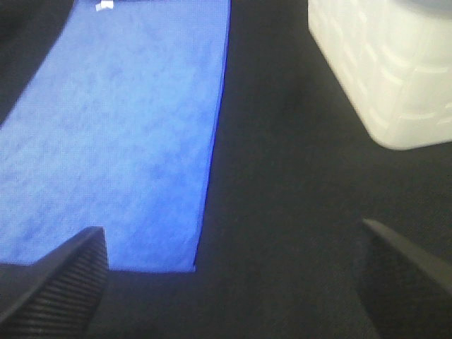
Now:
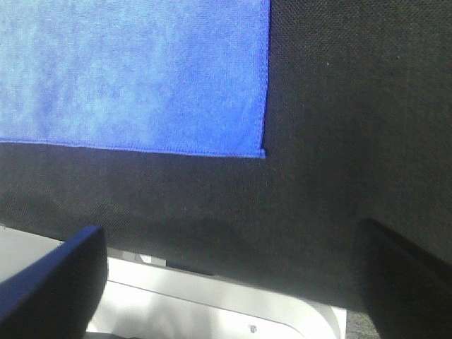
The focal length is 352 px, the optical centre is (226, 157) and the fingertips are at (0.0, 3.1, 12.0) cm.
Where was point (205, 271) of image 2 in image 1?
out of view
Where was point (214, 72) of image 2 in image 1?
[168, 219]
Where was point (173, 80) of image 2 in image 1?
[138, 222]
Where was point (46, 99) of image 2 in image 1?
[30, 231]
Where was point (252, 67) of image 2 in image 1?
[193, 218]
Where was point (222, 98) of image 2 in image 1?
[170, 234]
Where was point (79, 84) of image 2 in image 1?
[63, 223]
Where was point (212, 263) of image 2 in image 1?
out of view
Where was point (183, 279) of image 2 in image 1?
out of view
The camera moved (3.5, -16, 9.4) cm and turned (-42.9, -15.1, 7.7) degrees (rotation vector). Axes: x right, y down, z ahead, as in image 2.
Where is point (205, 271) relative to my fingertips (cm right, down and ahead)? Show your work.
Match in image 1: out of view, so can't triangulate
Depth: about 27.4 cm
Right of the camera = (x - centre x) * depth / focal length = (205 - 226) * 27.4 / 352 = -1.6 cm
Down from the camera = (y - centre y) * depth / focal length = (271 - 157) * 27.4 / 352 = 8.9 cm
Offset = (right, down, depth) - fingertips = (-1.6, 8.9, 27.4) - (0.0, 3.1, 12.0) = (-1.6, 5.8, 15.4) cm
Is that point where the fingertips would close? no
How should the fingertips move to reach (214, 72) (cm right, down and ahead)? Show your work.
Match in image 1: (168, 219)
Lens distortion: small
With the camera's turn undone = (168, 219) rotated by (42.9, 15.1, -7.7) degrees = (254, -69)
Disparity in y = -69 - 72 = -141 px
Pixels from centre = -69 - 157 = -226 px
Depth = (focal length * move down - pixels from centre * move ahead) / disparity = (352 * (-16) - (-226) * 9.4) / (-141) = (-5632 - (-2124.4)) / (-141) = -3507.6 / (-141) = 24.9 cm
Right of the camera = (x - centre x) * depth / focal length = (214 - 226) * 24.9 / 352 = -0.8 cm
Down from the camera = (y - centre y) * depth / focal length = (72 - 157) * 24.9 / 352 = -6.0 cm
Offset = (right, down, depth) - fingertips = (-0.8, -6.0, 24.9) - (0.0, 3.1, 12.0) = (-0.8, -9.1, 12.9) cm
Is that point where the fingertips would close? no
